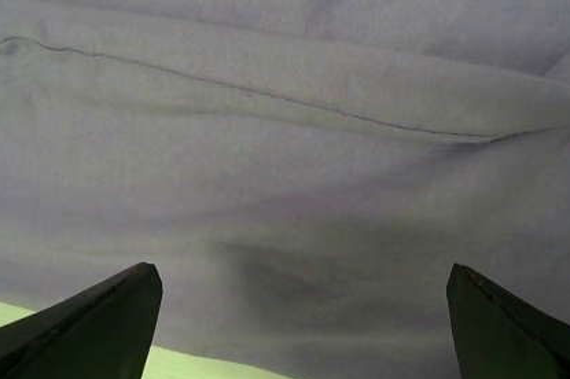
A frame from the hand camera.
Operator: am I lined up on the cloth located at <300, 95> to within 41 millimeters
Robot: yes
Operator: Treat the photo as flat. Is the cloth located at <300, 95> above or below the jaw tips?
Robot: above
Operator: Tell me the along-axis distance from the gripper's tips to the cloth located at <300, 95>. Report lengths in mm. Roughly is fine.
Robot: 53 millimeters
